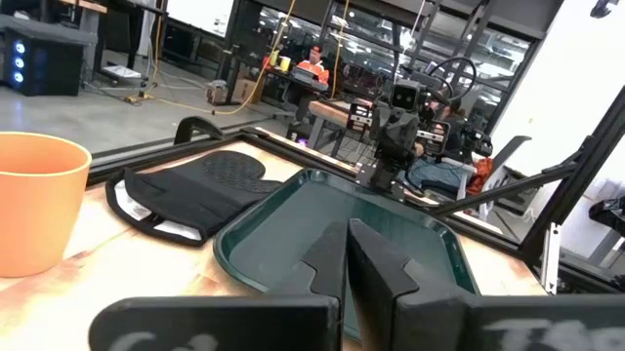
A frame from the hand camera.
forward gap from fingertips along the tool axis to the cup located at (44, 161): 6.4 inches
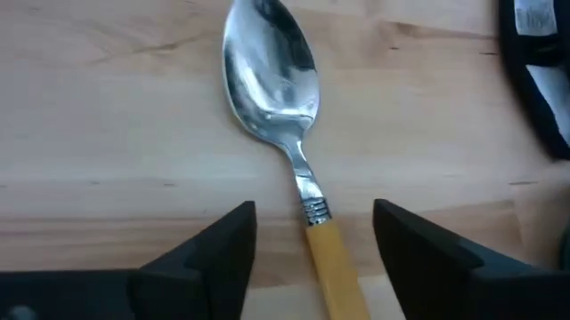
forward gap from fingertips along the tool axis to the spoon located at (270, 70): 1.0 inches
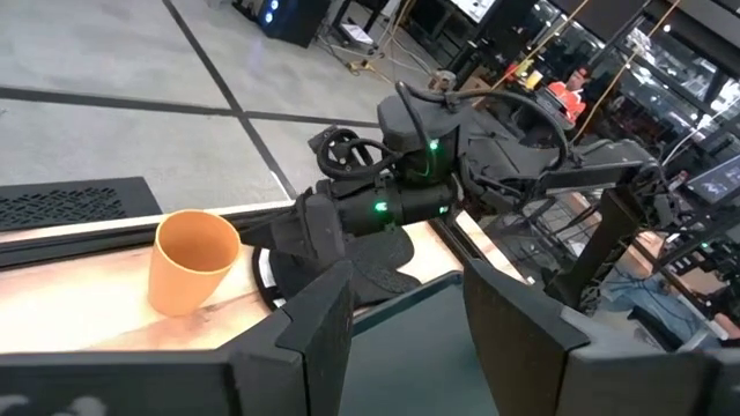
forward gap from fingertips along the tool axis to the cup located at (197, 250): 10.6 inches
